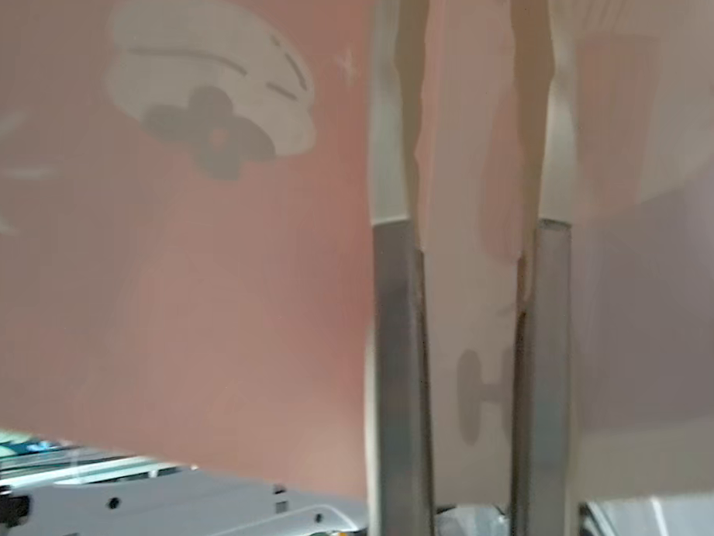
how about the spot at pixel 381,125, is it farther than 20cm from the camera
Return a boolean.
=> False
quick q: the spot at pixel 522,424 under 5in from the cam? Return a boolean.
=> True
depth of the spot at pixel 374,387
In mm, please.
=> About 83mm from the camera.
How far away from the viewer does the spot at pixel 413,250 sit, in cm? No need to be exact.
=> 9cm from the camera.
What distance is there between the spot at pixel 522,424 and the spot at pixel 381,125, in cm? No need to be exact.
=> Around 5cm.
